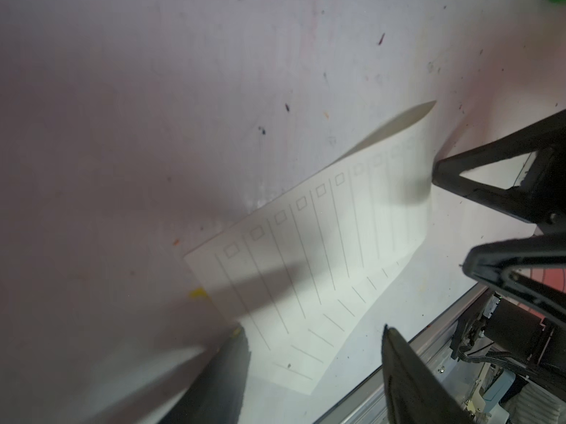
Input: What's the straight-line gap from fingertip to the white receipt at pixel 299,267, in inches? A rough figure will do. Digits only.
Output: 1
